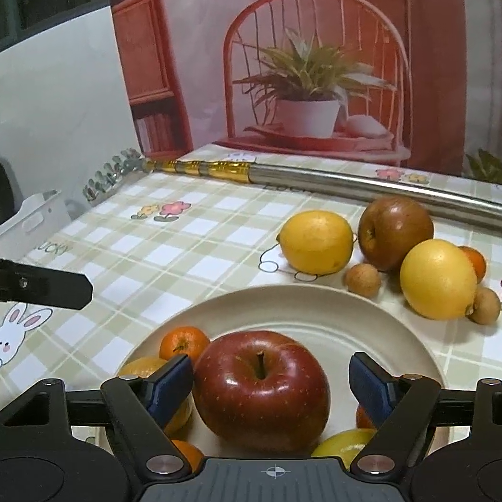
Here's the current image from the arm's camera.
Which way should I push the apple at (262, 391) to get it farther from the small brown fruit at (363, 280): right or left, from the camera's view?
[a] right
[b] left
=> b
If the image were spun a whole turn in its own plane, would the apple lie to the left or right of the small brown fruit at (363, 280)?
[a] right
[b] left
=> b
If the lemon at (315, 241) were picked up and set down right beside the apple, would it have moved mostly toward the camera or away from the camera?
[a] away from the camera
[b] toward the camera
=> b
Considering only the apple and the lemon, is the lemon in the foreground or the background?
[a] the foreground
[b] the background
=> b
